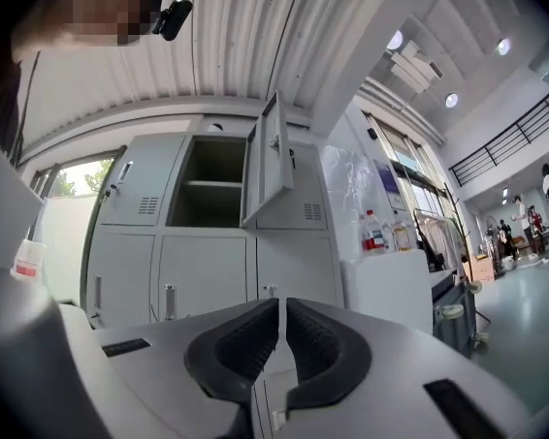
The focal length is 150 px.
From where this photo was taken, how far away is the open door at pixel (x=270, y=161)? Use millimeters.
approximately 364 millimeters
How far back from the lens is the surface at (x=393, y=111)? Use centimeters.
approximately 264.0 centimeters
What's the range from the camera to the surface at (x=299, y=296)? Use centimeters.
approximately 40.9 centimeters
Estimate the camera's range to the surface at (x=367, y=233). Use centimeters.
approximately 61.7 centimeters
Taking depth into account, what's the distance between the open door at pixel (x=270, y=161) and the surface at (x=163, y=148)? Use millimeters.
approximately 507 millimeters
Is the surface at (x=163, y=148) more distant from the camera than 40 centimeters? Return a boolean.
true
